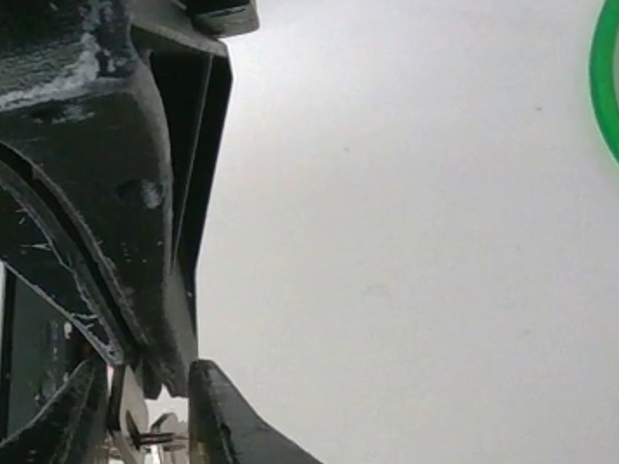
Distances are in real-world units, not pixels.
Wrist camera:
Determine the distance from the spot at pixel 515,350 to the spot at pixel 91,188. 33.1cm
depth of the spot at pixel 40,164 9.8cm
What's the depth to the spot at pixel 115,430? 14.1cm
What distance separates the spot at pixel 115,430 from the spot at pixel 40,164? 6.5cm
Depth reading at the spot at pixel 515,350? 40.4cm
Estimate depth: the spot at pixel 498,308. 41.4cm
